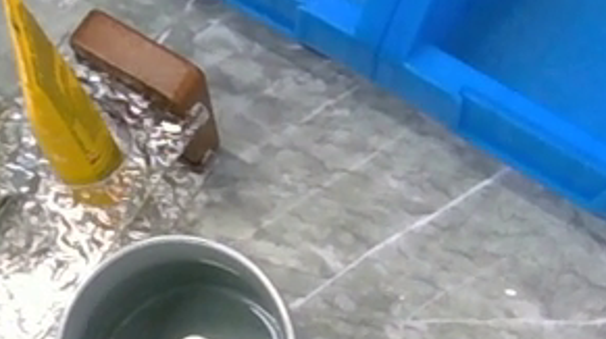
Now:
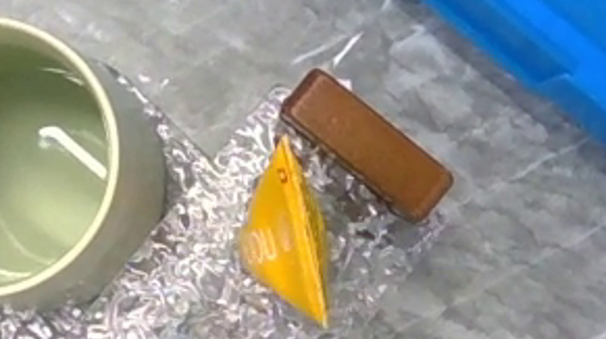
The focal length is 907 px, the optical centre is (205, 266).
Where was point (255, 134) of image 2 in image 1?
hidden
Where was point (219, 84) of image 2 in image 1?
hidden
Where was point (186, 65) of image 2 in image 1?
hidden
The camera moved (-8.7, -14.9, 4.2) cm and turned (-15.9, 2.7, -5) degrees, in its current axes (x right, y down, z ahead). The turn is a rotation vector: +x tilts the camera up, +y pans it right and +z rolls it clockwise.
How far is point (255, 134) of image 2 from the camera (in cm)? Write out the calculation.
In image 1: hidden, so can't triangulate
Depth ≈ 36.5 cm
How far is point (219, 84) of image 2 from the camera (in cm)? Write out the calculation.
In image 1: hidden, so can't triangulate
Depth ≈ 37.3 cm
